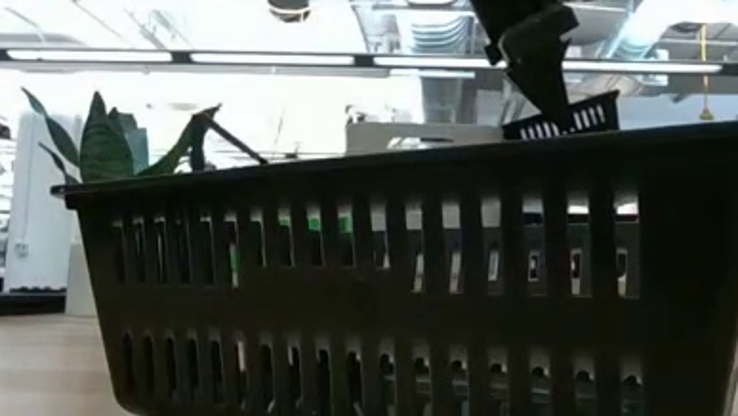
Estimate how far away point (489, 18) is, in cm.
50.1
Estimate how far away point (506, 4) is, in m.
0.490
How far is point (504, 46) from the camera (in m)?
0.435
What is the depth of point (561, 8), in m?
0.428
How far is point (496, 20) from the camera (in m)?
0.497
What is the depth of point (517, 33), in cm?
43.3
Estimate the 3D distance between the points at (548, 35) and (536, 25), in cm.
1.0
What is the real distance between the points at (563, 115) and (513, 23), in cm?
11.9
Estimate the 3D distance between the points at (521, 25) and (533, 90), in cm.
9.1
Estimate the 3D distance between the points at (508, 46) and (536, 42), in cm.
2.0
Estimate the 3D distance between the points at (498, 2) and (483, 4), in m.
0.014
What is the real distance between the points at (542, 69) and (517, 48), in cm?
8.5
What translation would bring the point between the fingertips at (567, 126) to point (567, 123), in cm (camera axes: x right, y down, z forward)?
-0.1, -0.2, -0.6
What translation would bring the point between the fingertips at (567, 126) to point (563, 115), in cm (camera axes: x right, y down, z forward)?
-0.5, -0.8, -1.0
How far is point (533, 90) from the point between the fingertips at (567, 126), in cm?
4.9
